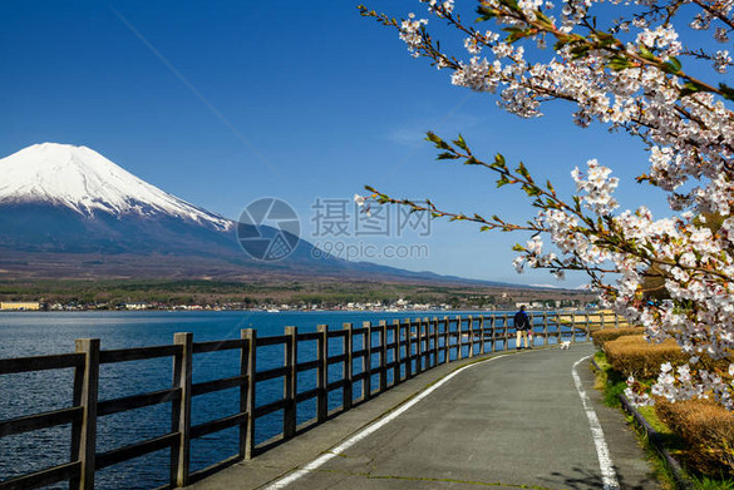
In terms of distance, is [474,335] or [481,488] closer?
[481,488]

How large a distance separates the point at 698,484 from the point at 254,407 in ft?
16.7

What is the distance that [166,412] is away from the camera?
23984 mm

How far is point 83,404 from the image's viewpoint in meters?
6.04

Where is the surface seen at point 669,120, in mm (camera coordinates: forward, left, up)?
(4111, -1746, 721)

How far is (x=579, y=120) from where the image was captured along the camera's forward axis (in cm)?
544

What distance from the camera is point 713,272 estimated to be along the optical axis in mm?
2974

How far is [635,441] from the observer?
396 inches

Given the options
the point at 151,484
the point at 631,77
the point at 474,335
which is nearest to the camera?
the point at 631,77

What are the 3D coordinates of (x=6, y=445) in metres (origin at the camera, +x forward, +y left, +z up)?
(17.24, 9.06, -5.05)

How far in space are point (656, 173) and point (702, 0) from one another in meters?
1.68

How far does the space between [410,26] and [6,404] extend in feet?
83.7

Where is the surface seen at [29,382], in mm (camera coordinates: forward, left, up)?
(33723, 16620, -6791)

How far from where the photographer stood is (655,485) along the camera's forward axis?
25.1ft

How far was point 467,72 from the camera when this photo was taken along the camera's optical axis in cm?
497

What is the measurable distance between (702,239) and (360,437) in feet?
25.3

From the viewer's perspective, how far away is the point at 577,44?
2.46m

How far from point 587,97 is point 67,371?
41.7m

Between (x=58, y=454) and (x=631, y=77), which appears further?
(x=58, y=454)

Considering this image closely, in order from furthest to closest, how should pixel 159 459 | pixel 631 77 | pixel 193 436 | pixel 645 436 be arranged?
pixel 159 459
pixel 645 436
pixel 193 436
pixel 631 77

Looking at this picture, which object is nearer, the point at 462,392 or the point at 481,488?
the point at 481,488

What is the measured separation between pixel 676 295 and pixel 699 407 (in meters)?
5.53

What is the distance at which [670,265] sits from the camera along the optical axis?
10.4 ft
